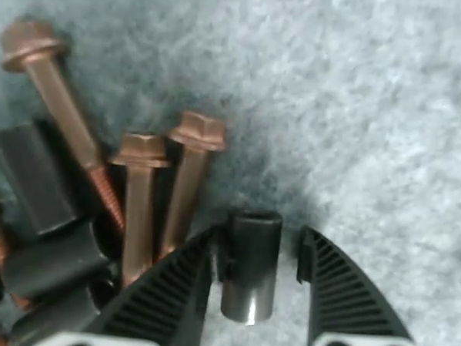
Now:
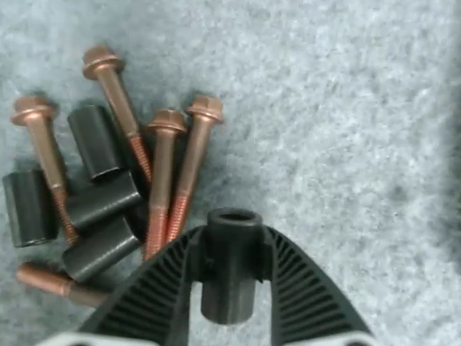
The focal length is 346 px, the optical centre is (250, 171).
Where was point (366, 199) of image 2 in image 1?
[423, 257]
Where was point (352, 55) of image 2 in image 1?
[428, 41]
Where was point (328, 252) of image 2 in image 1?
hidden
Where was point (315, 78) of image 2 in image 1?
[368, 77]
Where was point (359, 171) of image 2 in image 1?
[418, 221]
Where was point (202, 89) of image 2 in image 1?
[194, 89]
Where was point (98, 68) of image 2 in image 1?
[27, 60]
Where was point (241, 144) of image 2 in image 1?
[251, 176]
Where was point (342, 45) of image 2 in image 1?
[413, 23]
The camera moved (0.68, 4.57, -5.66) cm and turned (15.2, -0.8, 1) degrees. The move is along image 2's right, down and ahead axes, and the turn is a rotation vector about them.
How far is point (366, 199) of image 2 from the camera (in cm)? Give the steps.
Match in image 1: (423, 257)
Lens distortion: small
Without the rotation = (423, 257) rotated by (-15.2, 0.8, -1) degrees = (451, 362)
Shift in y = 362 - 199 = 163 px
Pixels from centre = 362 - 171 = 191 px
Depth = (focal length * move down - pixels from centre * move ahead) / shift = (346 * 4.57 - 191 * (-5.66)) / 163 = (1581.22 - (-1081.06)) / 163 = 2662.28 / 163 = 16.3 cm
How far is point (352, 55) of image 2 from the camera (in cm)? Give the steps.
Match in image 1: (428, 41)
Lens distortion: small
Without the rotation = (428, 41) rotated by (-15.2, 0.8, -1) degrees = (422, 135)
Shift in y = 135 - 55 = 80 px
Pixels from centre = 135 - 171 = -36 px
Depth = (focal length * move down - pixels from centre * move ahead) / shift = (346 * 4.57 - (-36) * (-5.66)) / 80 = (1581.22 - 203.76) / 80 = 1377.46 / 80 = 17.2 cm
